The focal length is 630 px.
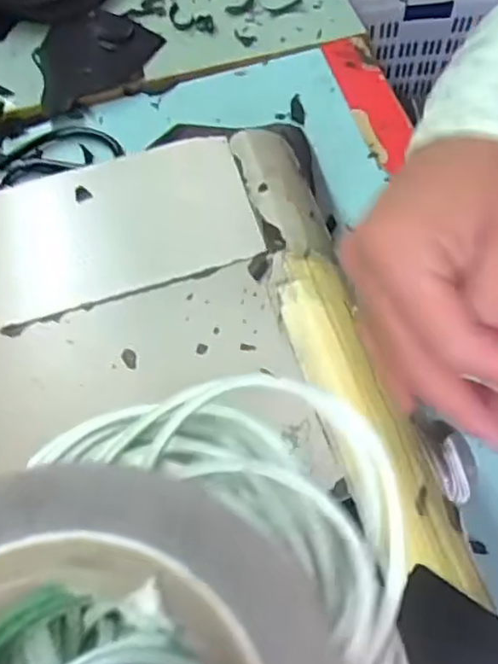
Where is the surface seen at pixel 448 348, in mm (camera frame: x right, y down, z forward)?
(66, 5, 212)

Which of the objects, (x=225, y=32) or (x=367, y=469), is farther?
(x=225, y=32)

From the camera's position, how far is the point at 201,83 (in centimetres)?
57.5

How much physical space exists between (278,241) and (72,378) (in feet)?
0.421

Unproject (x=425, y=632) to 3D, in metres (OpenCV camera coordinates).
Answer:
(0.070, 0.119, 0.259)

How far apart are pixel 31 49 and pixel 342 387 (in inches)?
19.14

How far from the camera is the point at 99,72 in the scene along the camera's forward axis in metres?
0.579

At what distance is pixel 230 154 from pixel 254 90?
0.230 m

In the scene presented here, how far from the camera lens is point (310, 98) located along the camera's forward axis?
560 millimetres

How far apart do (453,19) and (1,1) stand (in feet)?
3.137

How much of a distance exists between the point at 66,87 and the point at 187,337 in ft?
1.222

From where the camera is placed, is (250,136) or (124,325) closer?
(124,325)

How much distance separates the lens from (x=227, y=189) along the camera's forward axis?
365 millimetres

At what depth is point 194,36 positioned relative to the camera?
601mm

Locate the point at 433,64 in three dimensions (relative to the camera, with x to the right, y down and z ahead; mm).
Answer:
(397, -575, 1331)

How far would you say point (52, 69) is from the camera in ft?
1.908

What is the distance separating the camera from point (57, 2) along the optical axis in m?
0.597

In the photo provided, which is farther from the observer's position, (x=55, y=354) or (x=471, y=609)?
(x=55, y=354)

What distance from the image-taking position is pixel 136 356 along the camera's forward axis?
31.7cm

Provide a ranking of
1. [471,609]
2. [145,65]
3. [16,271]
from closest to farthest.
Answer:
1. [471,609]
2. [16,271]
3. [145,65]

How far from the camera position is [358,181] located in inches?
20.67

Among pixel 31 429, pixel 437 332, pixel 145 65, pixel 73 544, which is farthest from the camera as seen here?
pixel 145 65

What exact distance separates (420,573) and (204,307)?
157 mm
